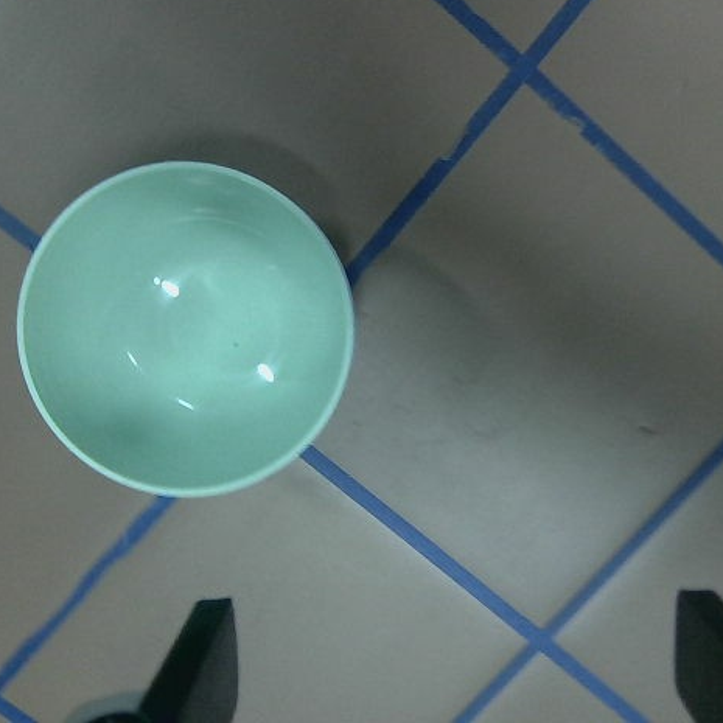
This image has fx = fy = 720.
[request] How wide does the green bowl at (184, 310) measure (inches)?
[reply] Around 5.8 in, I'd say.
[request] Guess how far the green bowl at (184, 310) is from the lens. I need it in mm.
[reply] Looks like 394 mm.
